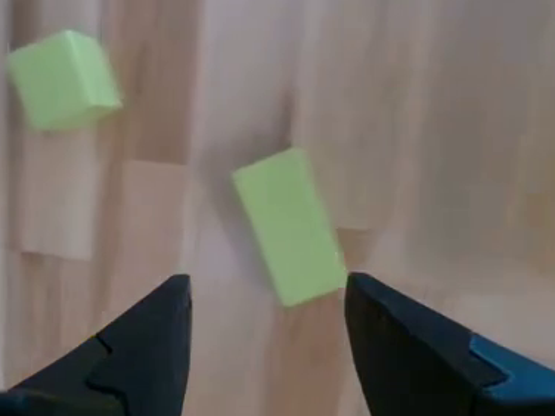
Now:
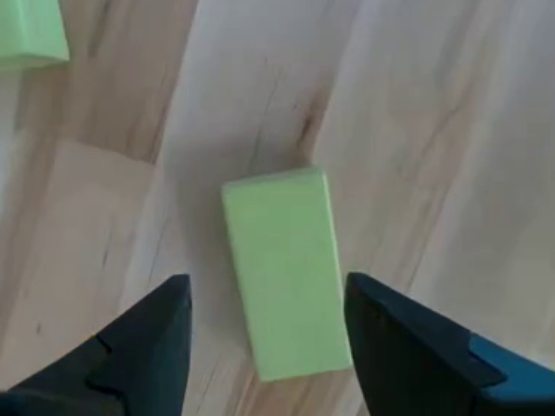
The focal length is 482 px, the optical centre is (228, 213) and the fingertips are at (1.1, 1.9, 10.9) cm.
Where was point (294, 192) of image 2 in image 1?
[281, 165]
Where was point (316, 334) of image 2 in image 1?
[316, 265]
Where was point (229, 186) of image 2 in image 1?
[237, 173]
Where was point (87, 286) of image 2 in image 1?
[157, 260]
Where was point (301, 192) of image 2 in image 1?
[286, 164]
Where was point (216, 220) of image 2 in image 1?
[234, 198]
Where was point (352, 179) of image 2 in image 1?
[327, 150]
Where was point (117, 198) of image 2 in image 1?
[166, 194]
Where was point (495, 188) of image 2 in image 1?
[437, 136]
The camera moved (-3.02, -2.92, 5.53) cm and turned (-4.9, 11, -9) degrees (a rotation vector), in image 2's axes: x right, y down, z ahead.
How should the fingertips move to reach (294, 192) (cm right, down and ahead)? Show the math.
Match in image 1: (281, 165)
Lens distortion: small
Without the rotation = (281, 165) rotated by (4.9, -11, 9) degrees = (199, 125)
Parallax in x = 199 - 294 = -95 px
Pixels from centre = 199 - 228 = -29 px
Depth = (focal length * move right - pixels from centre * move ahead) / parallax = (482 * (-3.02) - (-29) * 5.53) / (-95) = (-1455.64 - (-160.37)) / (-95) = -1295.27 / (-95) = 13.6 cm
Right of the camera = (x - centre x) * depth / focal length = (294 - 228) * 13.6 / 482 = 1.9 cm
Down from the camera = (y - centre y) * depth / focal length = (192 - 213) * 13.6 / 482 = -0.6 cm
From the fingertips = (right, down, depth) - fingertips = (1.9, -0.6, 13.6) - (1.1, 1.9, 10.9) = (0.8, -2.5, 2.7) cm
Is that point where the fingertips would close? no
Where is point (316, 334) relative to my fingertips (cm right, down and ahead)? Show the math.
Match in image 1: (316, 265)
Lens distortion: small
Without the rotation = (316, 265) rotated by (4.9, -11, 9) degrees = (217, 229)
Parallax in y = 229 - 334 = -105 px
Pixels from centre = 229 - 213 = 16 px
Depth = (focal length * move down - pixels from centre * move ahead) / parallax = (482 * (-2.92) - 16 * 5.53) / (-105) = (-1407.44 - 88.48) / (-105) = -1495.92 / (-105) = 14.2 cm
Right of the camera = (x - centre x) * depth / focal length = (316 - 228) * 14.2 / 482 = 2.6 cm
Down from the camera = (y - centre y) * depth / focal length = (334 - 213) * 14.2 / 482 = 3.6 cm
From the fingertips = (right, down, depth) - fingertips = (2.6, 3.6, 14.2) - (1.1, 1.9, 10.9) = (1.5, 1.7, 3.3) cm
Is that point where the fingertips would close? no
